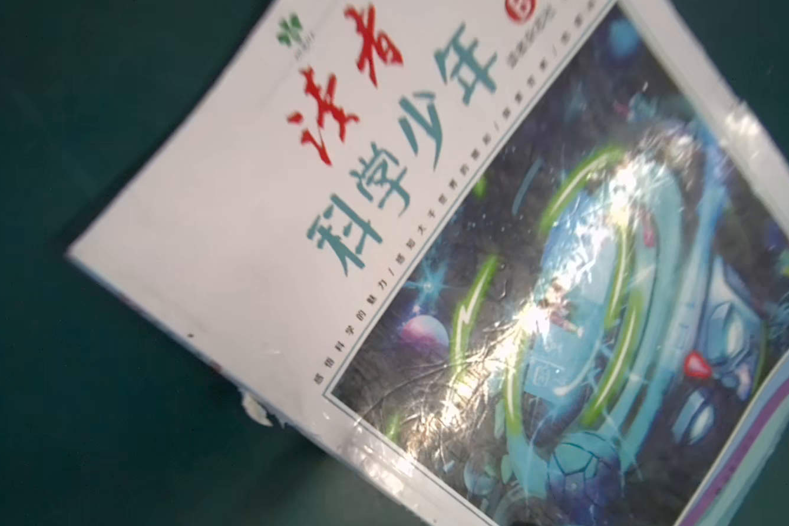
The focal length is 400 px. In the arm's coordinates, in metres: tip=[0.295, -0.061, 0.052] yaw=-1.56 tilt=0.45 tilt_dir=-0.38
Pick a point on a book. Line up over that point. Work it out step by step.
Book: pixel (472, 224)
Going straight down, the gripper lands at: (319, 444)
Error right in the image: about 0.053 m
Error up in the image: about 0.069 m
Image right, in the arm's axes = (cos(yaw), sin(yaw)) = (cos(-1.56), sin(-1.56)) = (0.011, -1.000)
Image up, in the arm's axes = (-sin(yaw), cos(yaw)) = (1.000, 0.011)
Move = error right * image right + error up * image up = 0.053 * (0.011, -1.000) + 0.069 * (1.000, 0.011) = (0.070, -0.052) m
New position = tip + move = (0.295, -0.061) + (0.070, -0.052) = (0.365, -0.113) m
Distance to move = sqrt(0.070^2 + (-0.052)^2) = 0.087 m
Lined up to begin with (within 0.02 m)? 0.087 >= 0.02, so no
